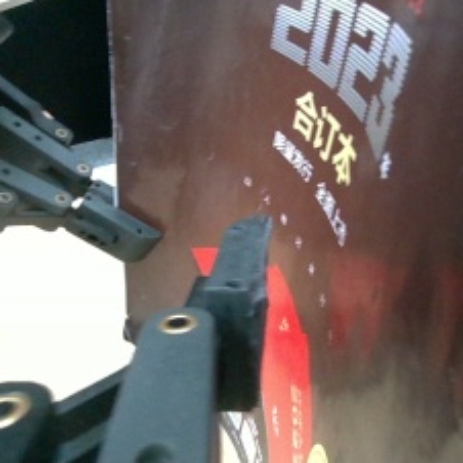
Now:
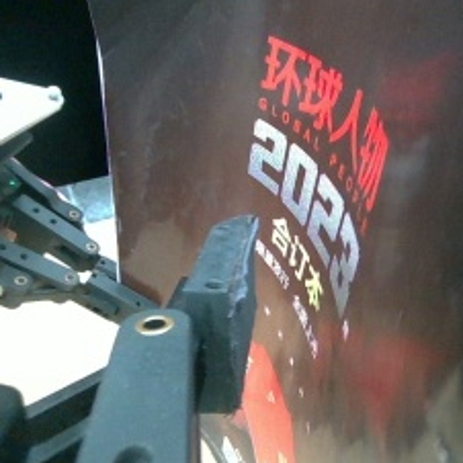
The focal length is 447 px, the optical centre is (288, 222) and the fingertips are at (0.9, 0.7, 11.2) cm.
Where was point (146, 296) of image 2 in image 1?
[147, 222]
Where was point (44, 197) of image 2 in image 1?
[25, 111]
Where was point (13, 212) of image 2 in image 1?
out of view
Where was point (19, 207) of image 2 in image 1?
out of view
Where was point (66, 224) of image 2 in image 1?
[53, 142]
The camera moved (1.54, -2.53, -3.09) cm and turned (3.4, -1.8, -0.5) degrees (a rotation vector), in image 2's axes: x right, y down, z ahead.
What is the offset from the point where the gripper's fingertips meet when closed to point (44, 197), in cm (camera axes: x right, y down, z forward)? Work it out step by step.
Same point in image 1: (25, 111)
Lens distortion: small
Without the rotation = (25, 111) rotated by (-3.4, 1.8, 0.5) degrees = (48, 138)
Shift in y = 138 − 197 = -59 px
Pixels from centre = 138 − 222 = -84 px
Depth = (focal length × move down − pixels from centre × move ahead) / shift = (447 × (-2.53) − (-84) × (-3.09)) / (-59) = (-1130.91 − 259.56) / (-59) = -1390.47 / (-59) = 23.6 cm
Right of the camera = (x − centre x) × depth / focal length = (44 − 288) × 23.6 / 447 = -12.9 cm
Down from the camera = (y − centre y) × depth / focal length = (197 − 222) × 23.6 / 447 = -1.3 cm
From the fingertips = (right, down, depth) − fingertips = (-12.9, -1.3, 23.6) − (0.9, 0.7, 11.2) = (-13.8, -2.0, 12.4) cm
Between the fingers? no
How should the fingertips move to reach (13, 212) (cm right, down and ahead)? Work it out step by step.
Same point in image 1: out of view, so can't triangulate
Depth ≈ 22.7 cm
Right of the camera ≈ -14.1 cm
Down from the camera ≈ -0.6 cm
From the fingertips = (right, down, depth) − fingertips = (-14.1, -0.6, 22.7) − (0.9, 0.7, 11.2) = (-15.0, -1.3, 11.5) cm
Between the fingers? no
